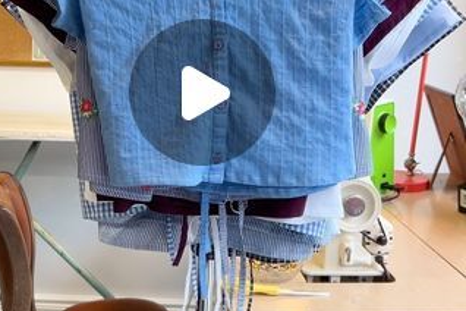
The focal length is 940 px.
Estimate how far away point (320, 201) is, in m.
1.305
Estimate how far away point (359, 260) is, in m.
1.717
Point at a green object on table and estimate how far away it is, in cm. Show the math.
Pixel: (383, 145)
Edge pixels: (383, 189), (384, 103)
Size in the image = sqrt((384 - 383)^2 + (189 - 103)^2) = 86 px
Physical size ≈ 20.9 cm
Depth = focal length * physical size / size in the image = 940 * 20.9 / 86 = 228.4 cm
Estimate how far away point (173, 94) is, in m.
1.245
